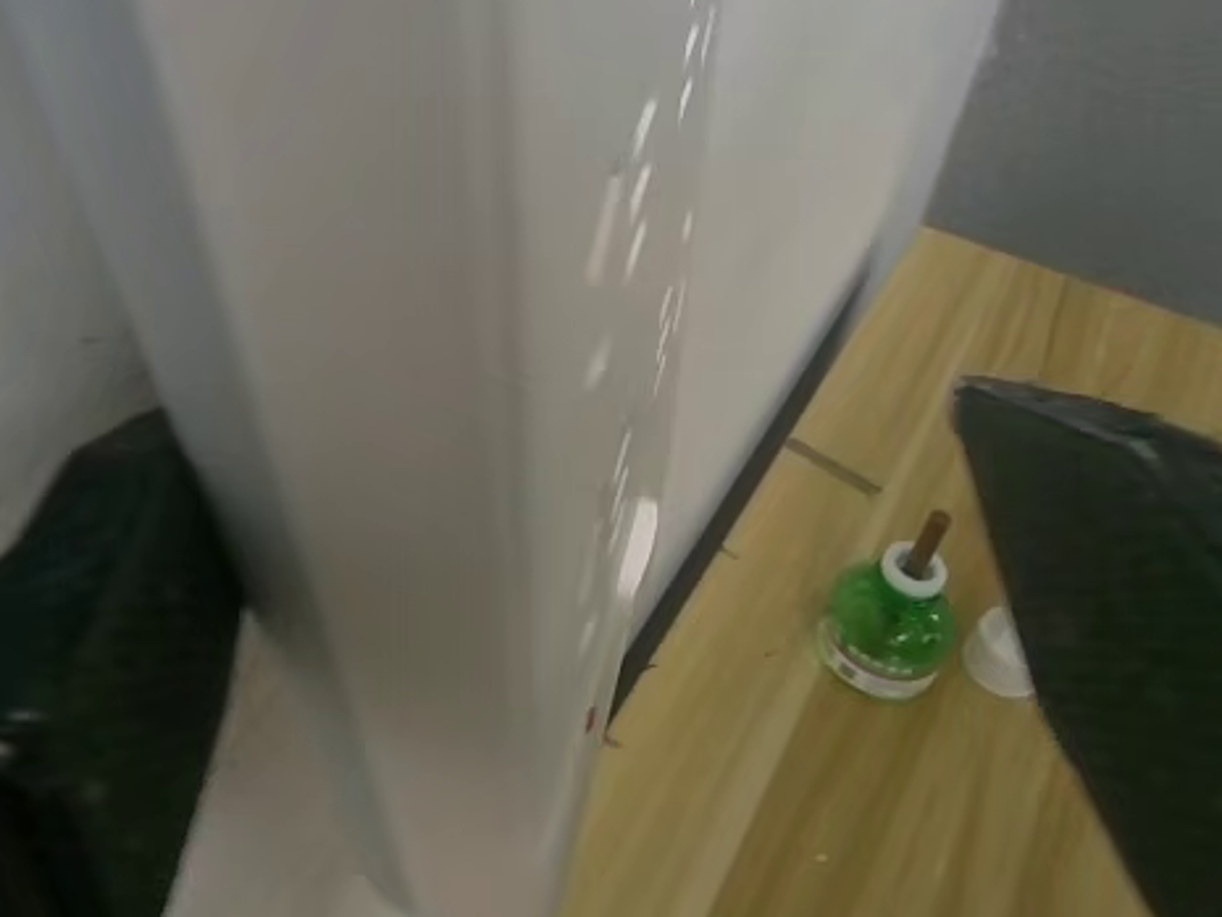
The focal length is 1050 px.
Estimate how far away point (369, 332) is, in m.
0.06
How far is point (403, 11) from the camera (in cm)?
5.4
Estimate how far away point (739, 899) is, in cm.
30.8
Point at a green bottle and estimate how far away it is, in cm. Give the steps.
Location: (886, 631)
Endpoints: (829, 610), (947, 604)
Apparent span = sqrt((947 - 829)^2 + (610 - 604)^2) = 118 px
Physical span ≈ 3.9 cm
Distance from the camera = focal length * physical span / apparent span = 1050 * 3.9 / 118 = 34.7 cm
